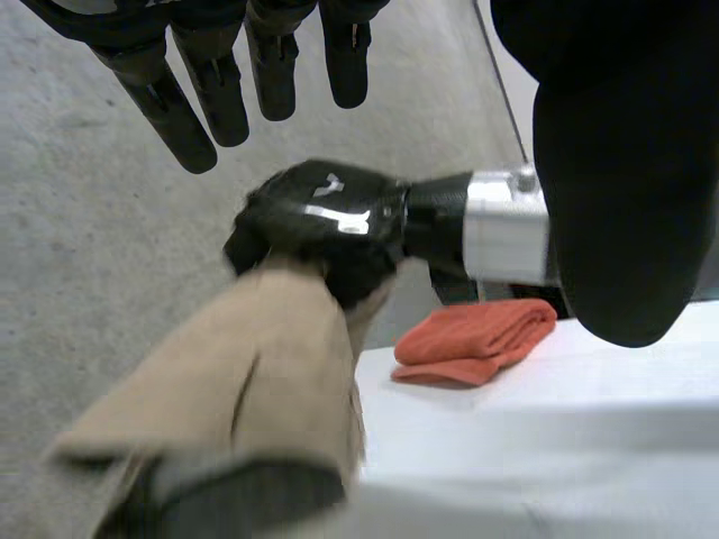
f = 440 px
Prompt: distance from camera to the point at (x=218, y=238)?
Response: It's roughly 78.3 cm from the lens.

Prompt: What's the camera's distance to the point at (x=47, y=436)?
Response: 53.3 cm from the camera.

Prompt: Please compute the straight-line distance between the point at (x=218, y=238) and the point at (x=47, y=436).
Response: Estimated: 38.4 cm.

